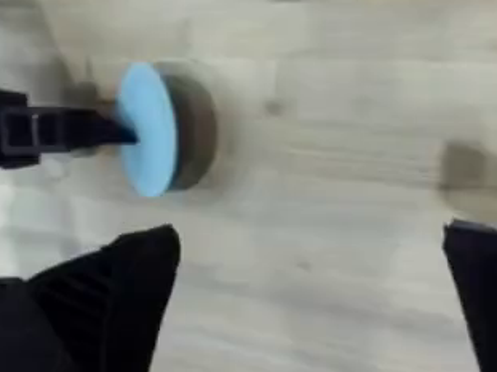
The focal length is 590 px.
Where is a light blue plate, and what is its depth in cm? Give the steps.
Position in the image: (146, 109)
Edges: (143, 64), (153, 197)
Span in the image = sqrt((153 - 143)**2 + (197 - 64)**2) = 133 px
True span ~ 11.7 cm
Distance = focal length * true span / span in the image = 590 * 11.7 / 133 = 51.9 cm
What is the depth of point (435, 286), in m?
0.427
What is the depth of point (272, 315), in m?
0.498
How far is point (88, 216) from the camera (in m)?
0.581
